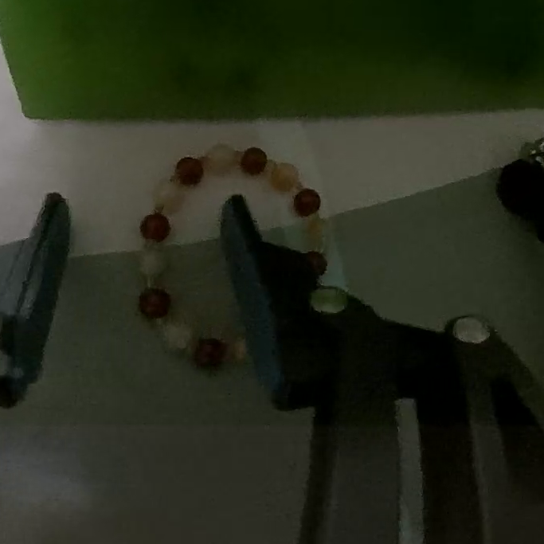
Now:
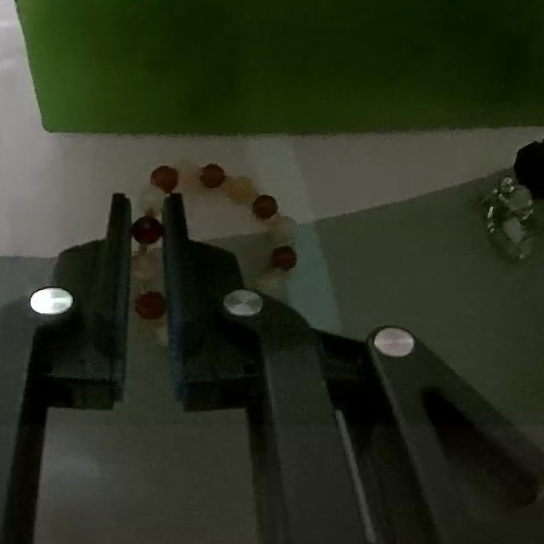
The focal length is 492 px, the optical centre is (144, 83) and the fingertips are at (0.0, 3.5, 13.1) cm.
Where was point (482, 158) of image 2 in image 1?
[508, 142]
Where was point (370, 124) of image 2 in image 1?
[389, 105]
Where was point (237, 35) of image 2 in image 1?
[239, 3]
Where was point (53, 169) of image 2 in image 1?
[35, 155]
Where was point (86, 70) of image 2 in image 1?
[63, 47]
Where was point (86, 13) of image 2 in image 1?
out of view
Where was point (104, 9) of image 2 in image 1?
out of view
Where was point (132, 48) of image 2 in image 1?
[115, 20]
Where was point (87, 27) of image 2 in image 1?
out of view
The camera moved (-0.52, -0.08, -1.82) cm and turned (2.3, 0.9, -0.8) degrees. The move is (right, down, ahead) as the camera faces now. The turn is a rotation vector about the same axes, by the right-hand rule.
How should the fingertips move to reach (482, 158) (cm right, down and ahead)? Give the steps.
In image 1: (508, 142)
Lens distortion: too large to triangulate
Estimated depth ≈ 16.4 cm
Right of the camera ≈ 13.8 cm
Down from the camera ≈ 3.1 cm
Offset = (right, down, depth) − fingertips = (13.8, 3.1, 16.4) − (0.0, 3.5, 13.1) = (13.8, -0.4, 3.3) cm
Would closing now pinch that exact spot? no
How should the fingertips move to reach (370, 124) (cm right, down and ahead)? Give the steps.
In image 1: (389, 105)
Lens distortion: significant, but it mostly cancels in the depth
Corrected for the turn = (389, 105) rotated by (-2.3, -0.9, 0.8) degrees = (380, 128)
Disparity in x = 380 − 370 = 10 px
Pixels from centre = 380 − 144 = 236 px
Depth = (focal length × move right − pixels from centre × move ahead) ÷ disparity = (492 × (-0.52) − 236 × (-1.82)) ÷ 10 = (-255.84 − (-429.52)) ÷ 10 = 173.68 ÷ 10 = 17.4 cm
Right of the camera ≈ 8.7 cm
Down from the camera ≈ 1.6 cm
Offset = (right, down, depth) − fingertips = (8.7, 1.6, 17.4) − (0.0, 3.5, 13.1) = (8.7, -1.9, 4.3) cm
Would closing now pinch that exact spot? no
